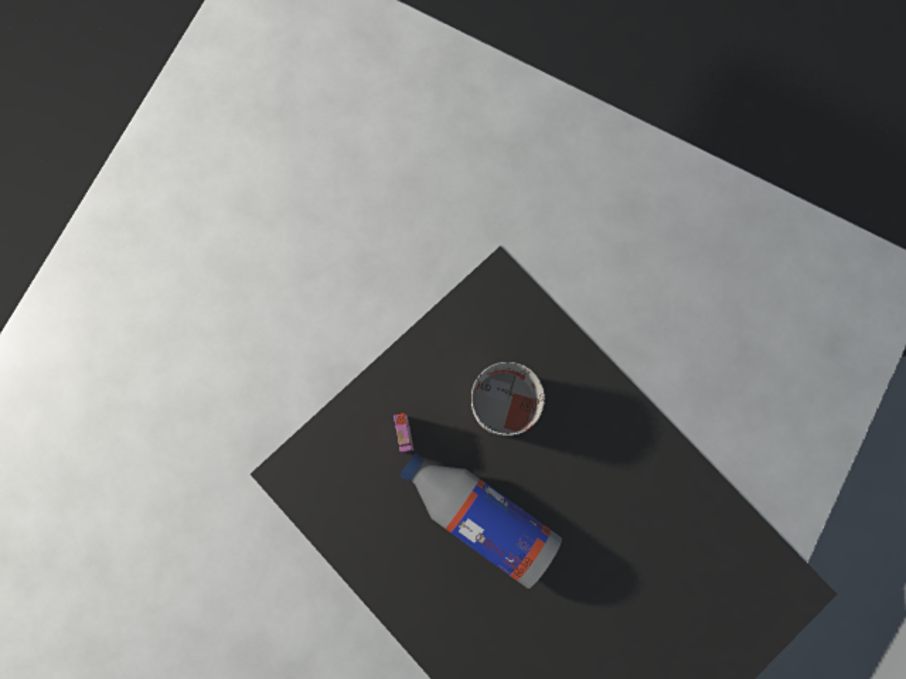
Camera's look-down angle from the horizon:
82°
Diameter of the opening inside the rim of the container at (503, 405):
75 millimetres
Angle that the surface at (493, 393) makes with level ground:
0°
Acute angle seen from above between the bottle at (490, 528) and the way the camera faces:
54°
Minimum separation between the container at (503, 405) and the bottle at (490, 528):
49 millimetres
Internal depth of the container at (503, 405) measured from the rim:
78 millimetres
